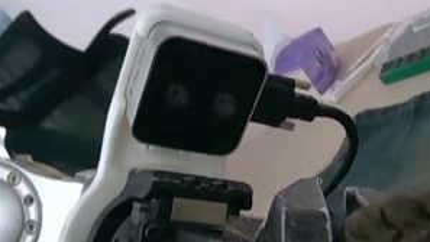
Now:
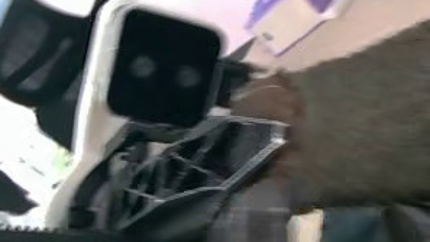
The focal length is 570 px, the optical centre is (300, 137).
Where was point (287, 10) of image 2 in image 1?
hidden
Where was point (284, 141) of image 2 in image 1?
moved
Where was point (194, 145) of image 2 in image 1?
moved
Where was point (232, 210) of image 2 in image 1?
on the gripper
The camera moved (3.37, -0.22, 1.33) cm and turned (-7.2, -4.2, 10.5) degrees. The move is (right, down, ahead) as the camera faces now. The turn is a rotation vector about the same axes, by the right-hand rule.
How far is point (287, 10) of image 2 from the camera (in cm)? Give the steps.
Same point in image 1: hidden, so can't triangulate
Depth by eye ≈ 68.2 cm
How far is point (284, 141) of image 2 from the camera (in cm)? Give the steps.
Same point in image 1: it moved, so can't triangulate
Depth by eye ≈ 12.2 cm
